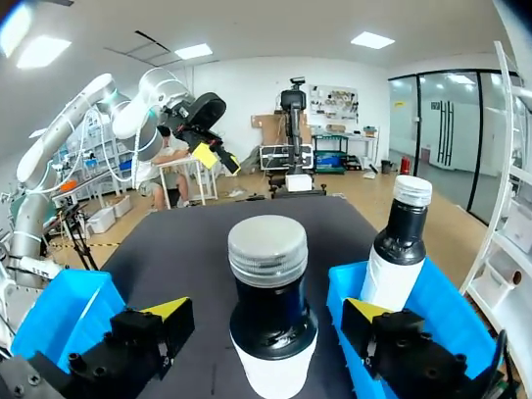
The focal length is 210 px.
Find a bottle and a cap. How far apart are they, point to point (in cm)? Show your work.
Bottle: pixel (398, 250), depth: about 18.0 cm
Cap: pixel (266, 245), depth: about 9.3 cm
Difference across the image: about 12.6 cm
Depth difference = 18.0 - 9.3 = 8.7 cm
Straight-line distance = sqrt(difference across the image^2 + depth difference^2) = sqrt(12.6^2 + 8.7^2) = 15.3 cm
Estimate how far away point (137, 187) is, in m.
1.956
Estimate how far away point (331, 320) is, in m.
0.268
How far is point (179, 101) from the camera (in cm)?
33.4
